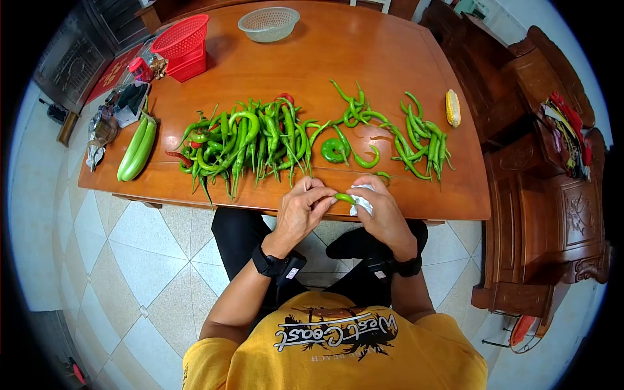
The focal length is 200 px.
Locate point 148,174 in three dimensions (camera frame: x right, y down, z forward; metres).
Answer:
(-0.403, -0.051, 0.362)

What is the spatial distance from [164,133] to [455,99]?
31.51 inches

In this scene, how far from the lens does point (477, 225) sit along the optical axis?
1016 mm

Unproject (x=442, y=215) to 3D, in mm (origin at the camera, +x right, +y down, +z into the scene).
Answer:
(287, 45, 381)

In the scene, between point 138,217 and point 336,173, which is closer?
point 336,173

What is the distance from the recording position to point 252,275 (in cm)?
29.9

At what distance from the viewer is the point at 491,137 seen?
85.9 cm

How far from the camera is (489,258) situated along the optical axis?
86.1 cm

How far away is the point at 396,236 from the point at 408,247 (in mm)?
30

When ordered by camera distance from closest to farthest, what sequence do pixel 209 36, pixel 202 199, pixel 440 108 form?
pixel 202 199 < pixel 440 108 < pixel 209 36

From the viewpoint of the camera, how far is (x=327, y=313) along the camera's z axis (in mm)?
257

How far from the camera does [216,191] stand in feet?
1.178

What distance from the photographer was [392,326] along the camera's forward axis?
0.223 m

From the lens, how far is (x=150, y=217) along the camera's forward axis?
843 millimetres

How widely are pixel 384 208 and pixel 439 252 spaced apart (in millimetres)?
964

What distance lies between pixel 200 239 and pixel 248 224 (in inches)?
22.27

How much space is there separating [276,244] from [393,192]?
0.813 feet

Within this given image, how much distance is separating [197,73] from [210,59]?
0.068 metres

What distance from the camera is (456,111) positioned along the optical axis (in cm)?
41.4

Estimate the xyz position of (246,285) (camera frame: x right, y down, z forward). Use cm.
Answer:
(-11.0, 14.7, 29.0)

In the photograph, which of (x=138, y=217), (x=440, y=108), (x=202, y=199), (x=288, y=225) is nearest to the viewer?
(x=288, y=225)

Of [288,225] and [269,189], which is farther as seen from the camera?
[269,189]
